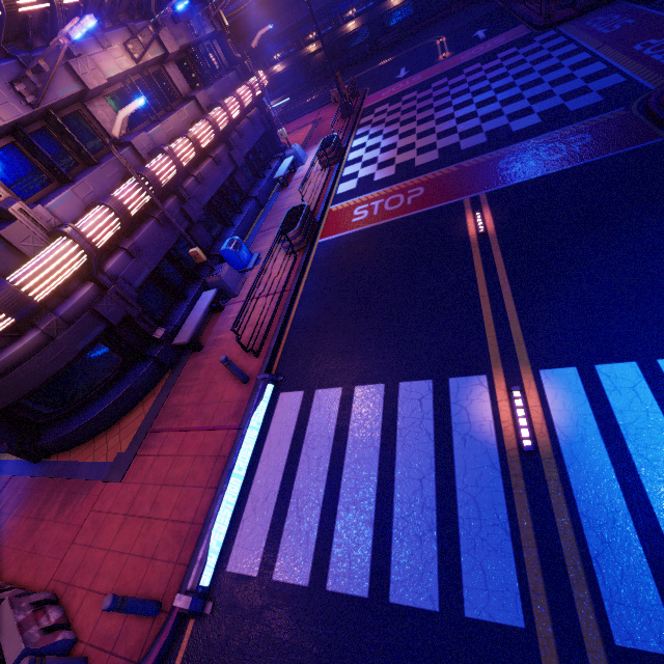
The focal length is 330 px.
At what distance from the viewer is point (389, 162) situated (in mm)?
15320

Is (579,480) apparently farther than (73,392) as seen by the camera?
No

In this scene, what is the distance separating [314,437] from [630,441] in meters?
5.37

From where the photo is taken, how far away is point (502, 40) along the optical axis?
20.3 metres

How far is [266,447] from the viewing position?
25.0 feet

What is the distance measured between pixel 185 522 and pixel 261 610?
2.51 m

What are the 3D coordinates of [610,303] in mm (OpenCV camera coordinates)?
(5415, -555, 6453)

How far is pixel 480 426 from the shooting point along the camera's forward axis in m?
5.95

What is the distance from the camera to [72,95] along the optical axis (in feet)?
31.8

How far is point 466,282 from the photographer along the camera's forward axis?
8.39 m

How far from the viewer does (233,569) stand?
6105mm

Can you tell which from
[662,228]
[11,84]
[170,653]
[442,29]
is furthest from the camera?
[442,29]

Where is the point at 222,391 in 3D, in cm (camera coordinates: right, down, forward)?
(-304, 166, 923)

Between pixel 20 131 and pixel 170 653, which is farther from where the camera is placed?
pixel 20 131

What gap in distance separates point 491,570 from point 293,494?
3.58m

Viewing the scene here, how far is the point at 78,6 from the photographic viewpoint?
31.9ft

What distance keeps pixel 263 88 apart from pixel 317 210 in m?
8.69

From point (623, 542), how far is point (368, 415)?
417 centimetres

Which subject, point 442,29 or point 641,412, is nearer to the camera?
point 641,412

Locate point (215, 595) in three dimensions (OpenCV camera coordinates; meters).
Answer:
(-2.09, 4.71, 5.94)

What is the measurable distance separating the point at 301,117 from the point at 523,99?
68.0 ft

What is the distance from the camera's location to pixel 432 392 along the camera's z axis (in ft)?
22.3

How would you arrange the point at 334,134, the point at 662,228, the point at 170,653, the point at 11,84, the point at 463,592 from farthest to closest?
1. the point at 334,134
2. the point at 11,84
3. the point at 662,228
4. the point at 170,653
5. the point at 463,592
